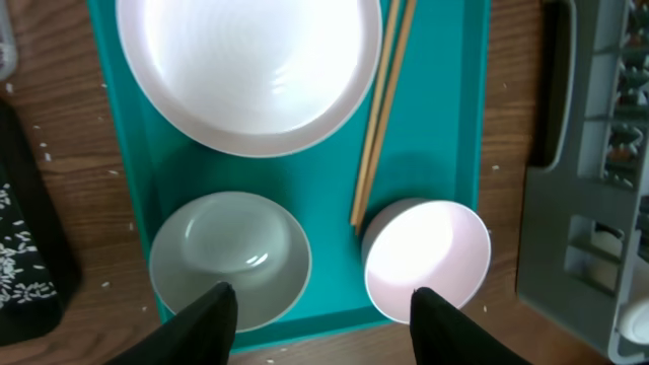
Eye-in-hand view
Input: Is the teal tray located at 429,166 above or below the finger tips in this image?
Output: Above
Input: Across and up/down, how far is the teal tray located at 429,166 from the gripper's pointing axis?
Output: Right 10.0 cm and down 5.3 cm
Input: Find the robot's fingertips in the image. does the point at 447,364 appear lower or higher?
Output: Lower
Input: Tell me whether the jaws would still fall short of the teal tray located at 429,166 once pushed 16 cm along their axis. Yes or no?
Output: Yes
